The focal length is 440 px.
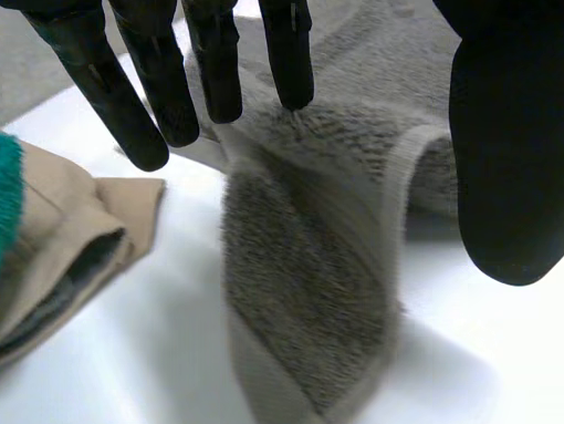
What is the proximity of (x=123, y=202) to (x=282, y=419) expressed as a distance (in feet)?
0.589

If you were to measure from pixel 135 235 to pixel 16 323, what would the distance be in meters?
0.074

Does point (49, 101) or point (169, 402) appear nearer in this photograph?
point (169, 402)

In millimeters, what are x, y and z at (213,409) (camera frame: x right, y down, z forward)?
(-26, 76, 163)

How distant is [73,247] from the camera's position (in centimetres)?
21.8

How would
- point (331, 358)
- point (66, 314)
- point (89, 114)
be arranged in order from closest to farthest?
point (331, 358), point (66, 314), point (89, 114)

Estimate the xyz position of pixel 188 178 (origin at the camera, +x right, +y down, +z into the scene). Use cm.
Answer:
(-6.1, -2.1, 28.7)

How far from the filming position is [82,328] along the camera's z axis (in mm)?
214

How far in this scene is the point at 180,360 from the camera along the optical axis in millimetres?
183

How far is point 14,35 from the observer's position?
554mm

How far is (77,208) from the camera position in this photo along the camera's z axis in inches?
9.86

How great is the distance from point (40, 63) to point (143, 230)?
0.455 metres

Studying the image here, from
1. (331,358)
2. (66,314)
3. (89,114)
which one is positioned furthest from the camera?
(89,114)

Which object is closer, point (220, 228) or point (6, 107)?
point (220, 228)

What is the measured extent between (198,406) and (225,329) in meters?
0.034

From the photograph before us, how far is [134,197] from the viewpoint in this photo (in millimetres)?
277

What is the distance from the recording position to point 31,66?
1.893 ft

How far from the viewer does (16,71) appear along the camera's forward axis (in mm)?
568

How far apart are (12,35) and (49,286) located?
48.2 centimetres

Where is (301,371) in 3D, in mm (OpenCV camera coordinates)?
(7, 59, 157)

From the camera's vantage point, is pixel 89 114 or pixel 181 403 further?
pixel 89 114

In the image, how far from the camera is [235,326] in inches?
7.23

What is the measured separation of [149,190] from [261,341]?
14.5cm
